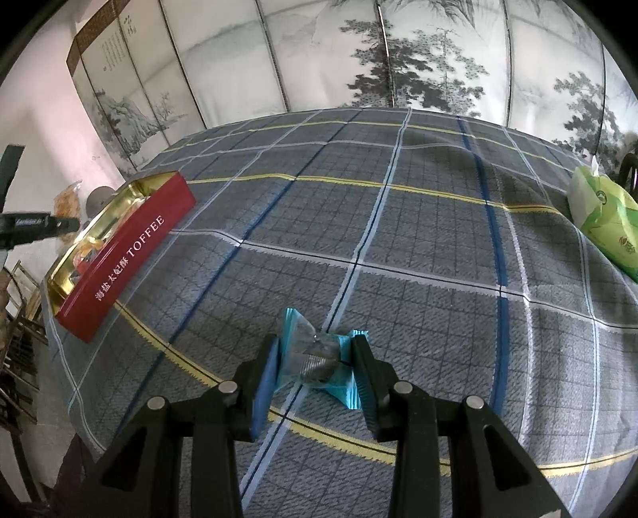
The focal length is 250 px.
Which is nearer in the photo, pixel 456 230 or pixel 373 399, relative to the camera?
pixel 373 399

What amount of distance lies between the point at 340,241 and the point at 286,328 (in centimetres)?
9.6

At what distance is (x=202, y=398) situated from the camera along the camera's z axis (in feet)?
0.213

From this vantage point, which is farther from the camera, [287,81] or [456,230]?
[287,81]

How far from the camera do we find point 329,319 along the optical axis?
0.484ft

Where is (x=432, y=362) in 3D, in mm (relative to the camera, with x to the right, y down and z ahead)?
(65, 47, 116)

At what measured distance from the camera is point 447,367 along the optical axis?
11.2cm

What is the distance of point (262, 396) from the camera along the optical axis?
74 millimetres

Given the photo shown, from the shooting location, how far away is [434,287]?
0.146 metres

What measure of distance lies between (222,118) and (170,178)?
3.658ft

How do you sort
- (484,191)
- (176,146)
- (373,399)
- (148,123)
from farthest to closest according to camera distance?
1. (148,123)
2. (176,146)
3. (484,191)
4. (373,399)

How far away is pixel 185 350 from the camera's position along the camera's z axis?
15.0 cm

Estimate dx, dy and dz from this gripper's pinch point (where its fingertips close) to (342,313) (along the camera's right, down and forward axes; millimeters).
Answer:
(17, -13, 19)

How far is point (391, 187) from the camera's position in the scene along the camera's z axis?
8.78 inches

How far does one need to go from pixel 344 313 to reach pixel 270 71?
1156 mm

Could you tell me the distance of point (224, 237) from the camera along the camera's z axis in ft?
0.727

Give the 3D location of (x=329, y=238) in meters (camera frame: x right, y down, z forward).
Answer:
(0.013, -0.030, 0.193)

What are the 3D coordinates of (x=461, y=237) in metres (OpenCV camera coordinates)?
(0.116, -0.030, 0.166)

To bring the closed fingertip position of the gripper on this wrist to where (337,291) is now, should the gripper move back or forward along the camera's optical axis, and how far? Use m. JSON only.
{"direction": "forward", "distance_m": 0.030}

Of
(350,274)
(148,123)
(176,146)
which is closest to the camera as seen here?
(350,274)

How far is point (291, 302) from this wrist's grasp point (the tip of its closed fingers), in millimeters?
40

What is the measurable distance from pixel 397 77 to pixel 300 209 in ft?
2.813

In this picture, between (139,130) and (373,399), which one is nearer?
(373,399)

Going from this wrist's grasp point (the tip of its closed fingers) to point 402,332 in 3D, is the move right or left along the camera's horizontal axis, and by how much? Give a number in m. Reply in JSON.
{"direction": "right", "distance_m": 0.050}

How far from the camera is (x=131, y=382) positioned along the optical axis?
13.8 cm

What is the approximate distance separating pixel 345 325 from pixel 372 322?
16 mm

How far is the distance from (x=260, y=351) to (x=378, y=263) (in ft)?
0.349
